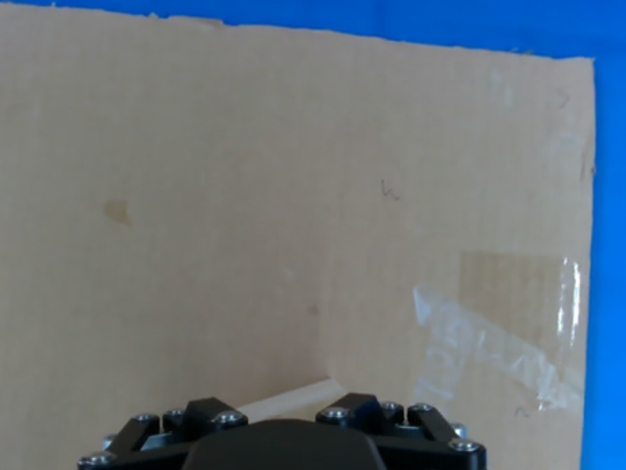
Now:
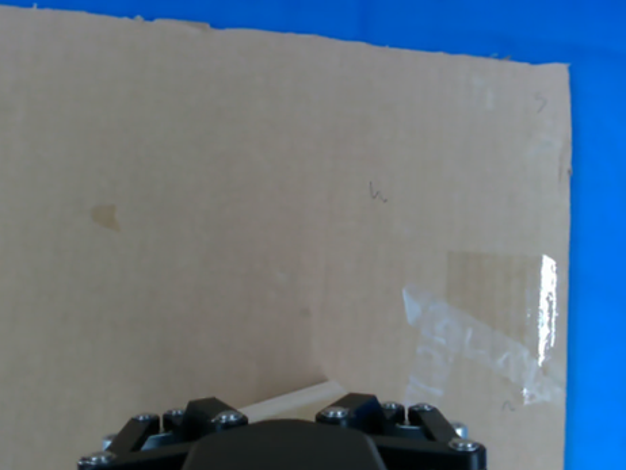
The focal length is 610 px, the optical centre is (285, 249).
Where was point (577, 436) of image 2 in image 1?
[595, 445]
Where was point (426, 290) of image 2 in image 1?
[437, 291]
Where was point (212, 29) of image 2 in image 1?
[225, 25]
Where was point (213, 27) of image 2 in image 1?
[226, 24]
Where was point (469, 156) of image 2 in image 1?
[486, 154]
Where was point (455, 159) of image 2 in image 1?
[472, 156]
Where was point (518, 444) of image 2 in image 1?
[531, 452]
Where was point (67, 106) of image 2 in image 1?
[81, 103]
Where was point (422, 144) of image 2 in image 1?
[436, 141]
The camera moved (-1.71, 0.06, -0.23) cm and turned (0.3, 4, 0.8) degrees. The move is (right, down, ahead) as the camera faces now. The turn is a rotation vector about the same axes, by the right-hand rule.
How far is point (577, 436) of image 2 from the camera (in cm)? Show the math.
Same point in image 1: (595, 445)
Lens distortion: small
With the camera's turn undone = (595, 445) rotated by (-0.3, -4, -0.8) degrees = (546, 438)
Disparity in x = 546 - 577 = -31 px
Pixels from centre = 546 - 285 = 261 px
Depth = (focal length × move right - pixels from centre × move ahead) / disparity = (610 × (-1.71) - 261 × (-0.23)) / (-31) = (-1043.1 - (-60.03)) / (-31) = -983.07 / (-31) = 31.7 cm
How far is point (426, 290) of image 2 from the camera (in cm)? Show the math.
Same point in image 1: (437, 291)
Lens distortion: small
With the camera's turn undone = (437, 291) rotated by (-0.3, -4, -0.8) degrees = (393, 292)
Disparity in x = 393 - 426 = -33 px
Pixels from centre = 393 - 285 = 108 px
Depth = (focal length × move right - pixels from centre × move ahead) / disparity = (610 × (-1.71) - 108 × (-0.23)) / (-33) = (-1043.1 - (-24.84)) / (-33) = -1018.26 / (-33) = 30.9 cm
